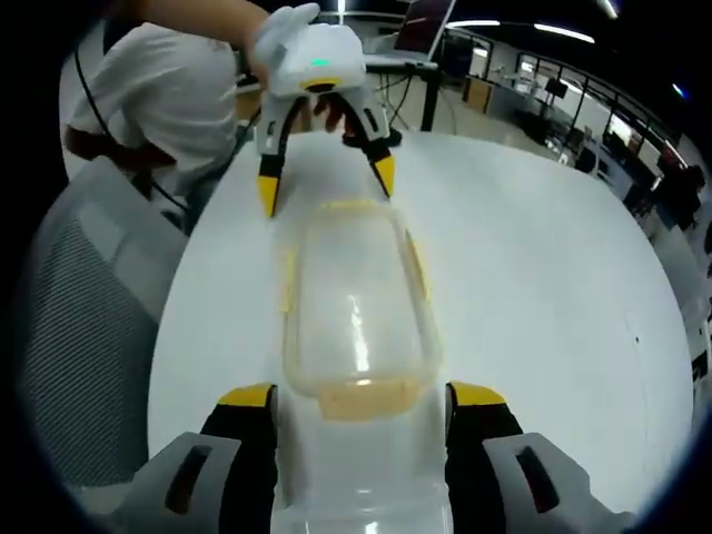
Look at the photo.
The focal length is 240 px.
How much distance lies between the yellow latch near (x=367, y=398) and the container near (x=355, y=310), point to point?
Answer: The Euclidean distance from the yellow latch near (x=367, y=398) to the container near (x=355, y=310) measures 2.6 inches.
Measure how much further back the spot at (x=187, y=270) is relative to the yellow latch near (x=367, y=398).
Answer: The range offset of the spot at (x=187, y=270) beyond the yellow latch near (x=367, y=398) is 2.3 inches.
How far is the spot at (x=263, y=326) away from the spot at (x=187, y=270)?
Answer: Going straight from the spot at (x=263, y=326) to the spot at (x=187, y=270) covers 4.6 inches.
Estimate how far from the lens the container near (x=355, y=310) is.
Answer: From the viewpoint of this photo, the container near (x=355, y=310) is 7.0 inches away.
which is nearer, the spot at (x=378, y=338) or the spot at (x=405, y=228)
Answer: Comparing the spot at (x=378, y=338) with the spot at (x=405, y=228), the nearer to the camera is the spot at (x=378, y=338).
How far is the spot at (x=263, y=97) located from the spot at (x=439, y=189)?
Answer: The vector from the spot at (x=263, y=97) to the spot at (x=439, y=189) has a length of 9.2 inches.
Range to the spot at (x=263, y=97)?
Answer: From the viewpoint of this photo, the spot at (x=263, y=97) is 6.3 inches away.
